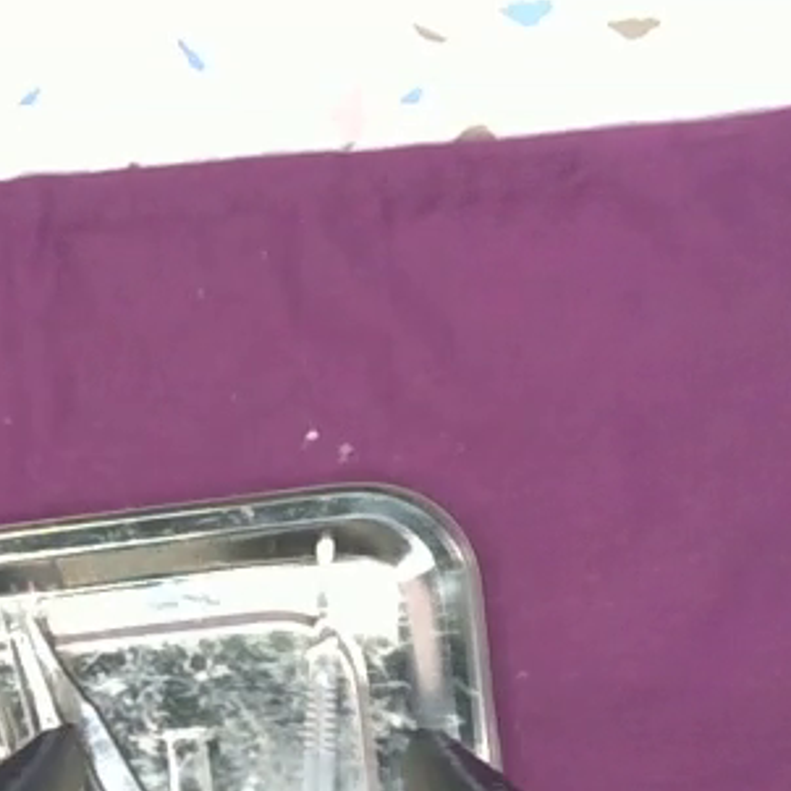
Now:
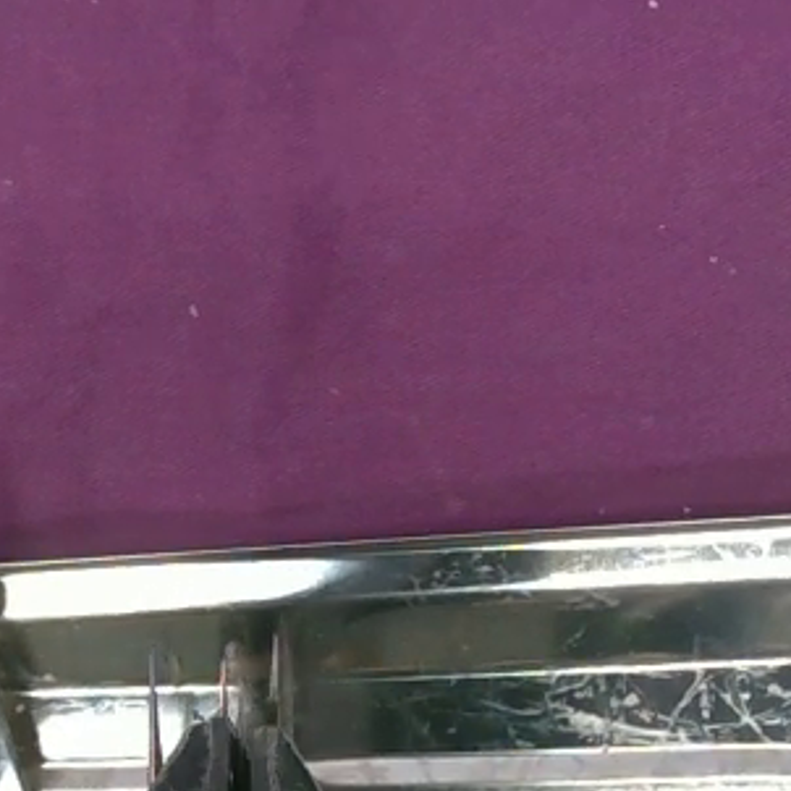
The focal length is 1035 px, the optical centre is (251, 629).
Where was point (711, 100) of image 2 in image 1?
[226, 332]
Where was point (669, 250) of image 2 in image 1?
[213, 392]
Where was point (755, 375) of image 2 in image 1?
[254, 445]
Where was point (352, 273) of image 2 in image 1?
[79, 403]
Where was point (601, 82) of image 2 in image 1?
[181, 324]
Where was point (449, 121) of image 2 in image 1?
[118, 339]
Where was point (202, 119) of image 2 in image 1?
[12, 337]
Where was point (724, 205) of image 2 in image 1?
[234, 374]
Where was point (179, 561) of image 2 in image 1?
[0, 536]
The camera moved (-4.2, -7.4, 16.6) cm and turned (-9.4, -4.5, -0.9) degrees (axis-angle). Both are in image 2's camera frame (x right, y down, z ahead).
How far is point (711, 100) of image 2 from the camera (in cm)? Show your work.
Same point in image 1: (226, 332)
Lens distortion: small
With the camera's turn undone = (226, 332) rotated by (9.4, 4.5, 0.9) degrees = (315, 137)
Disparity in x = 315 - 711 = -396 px
Pixels from centre = 315 - 251 = 64 px
Depth = (focal length * move right - pixels from centre * move ahead) / disparity = (1035 * (-4.2) - 64 * 16.6) / (-396) = (-4347 - 1062.4) / (-396) = -5409.4 / (-396) = 13.7 cm
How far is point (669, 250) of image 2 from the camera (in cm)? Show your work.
Same point in image 1: (213, 392)
Lens distortion: small
With the camera's turn undone = (213, 392) rotated by (9.4, 4.5, 0.9) degrees = (300, 204)
Disparity in x = 300 - 669 = -369 px
Pixels from centre = 300 - 251 = 49 px
Depth = (focal length * move right - pixels from centre * move ahead) / disparity = (1035 * (-4.2) - 49 * 16.6) / (-369) = (-4347 - 813.4) / (-369) = -5160.4 / (-369) = 14.0 cm
